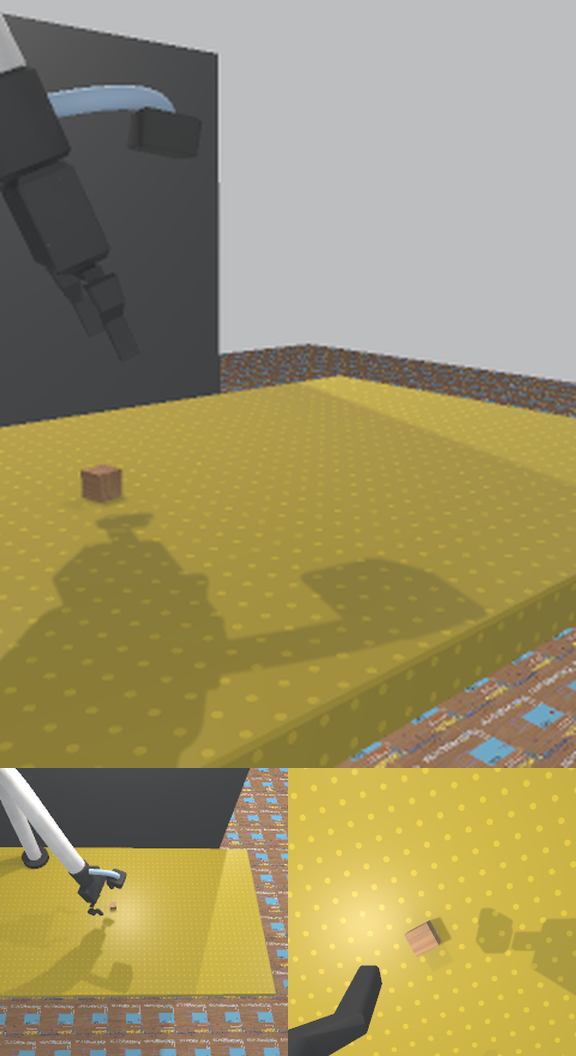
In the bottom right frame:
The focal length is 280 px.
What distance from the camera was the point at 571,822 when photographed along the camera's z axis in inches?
8.22

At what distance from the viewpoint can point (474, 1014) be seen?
0.750 feet

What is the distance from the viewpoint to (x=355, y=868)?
0.231 metres

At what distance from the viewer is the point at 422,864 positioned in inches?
8.85

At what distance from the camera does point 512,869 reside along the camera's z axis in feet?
0.711

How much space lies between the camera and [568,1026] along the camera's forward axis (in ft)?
0.721

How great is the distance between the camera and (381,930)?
233 millimetres

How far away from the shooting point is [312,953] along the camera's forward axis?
9.49 inches

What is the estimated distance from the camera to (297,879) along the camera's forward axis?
238mm
